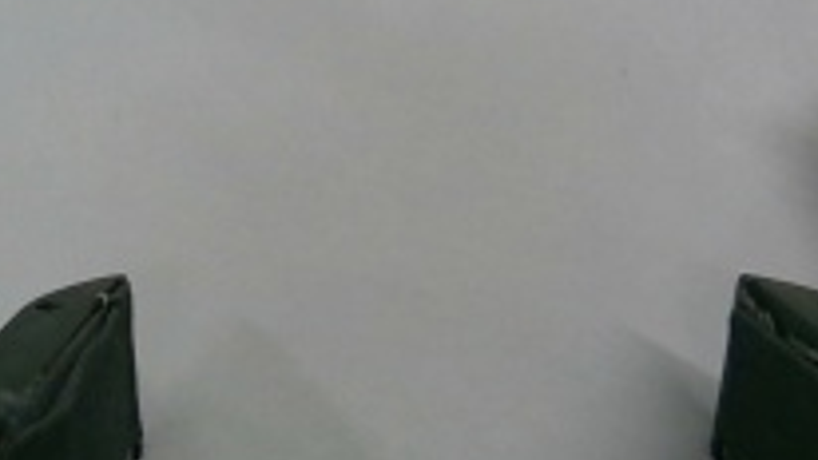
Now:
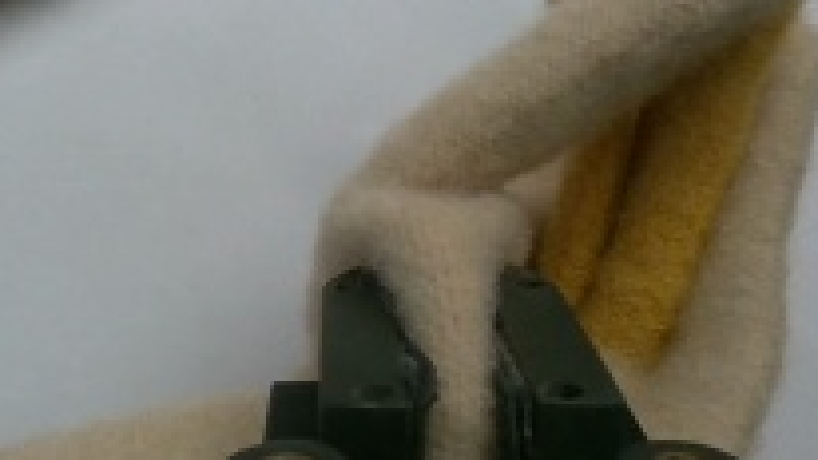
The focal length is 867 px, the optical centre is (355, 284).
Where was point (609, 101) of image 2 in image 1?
out of view
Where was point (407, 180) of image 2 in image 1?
out of view
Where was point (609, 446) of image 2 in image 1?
on the gripper
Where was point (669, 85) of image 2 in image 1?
out of view
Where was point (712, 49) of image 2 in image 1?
out of view
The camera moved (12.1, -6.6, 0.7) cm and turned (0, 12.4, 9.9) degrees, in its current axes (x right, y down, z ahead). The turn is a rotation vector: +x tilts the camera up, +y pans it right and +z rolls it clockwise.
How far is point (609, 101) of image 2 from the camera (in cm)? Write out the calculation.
Match in image 1: out of view, so can't triangulate
Estimated depth: about 10.4 cm
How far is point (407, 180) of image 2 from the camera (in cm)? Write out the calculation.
Match in image 1: out of view, so can't triangulate
Estimated depth: about 11.6 cm
